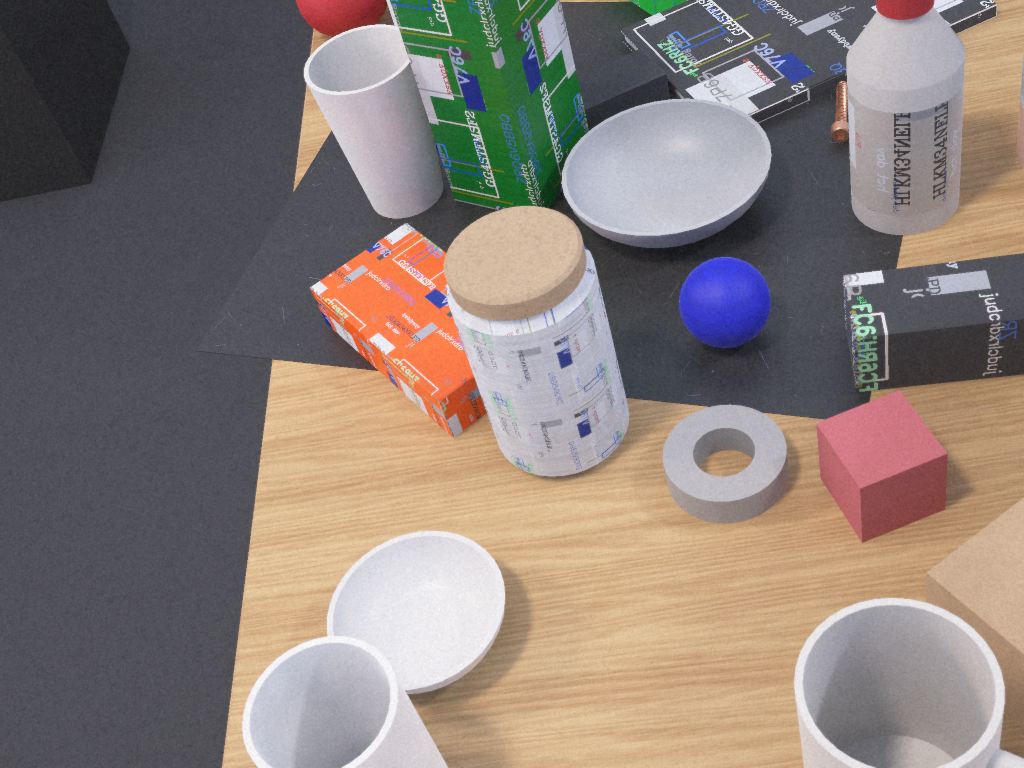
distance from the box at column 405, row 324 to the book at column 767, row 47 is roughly 0.342 meters
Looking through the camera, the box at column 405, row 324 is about 0.774 meters away.
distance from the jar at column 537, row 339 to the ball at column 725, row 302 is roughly 0.135 meters
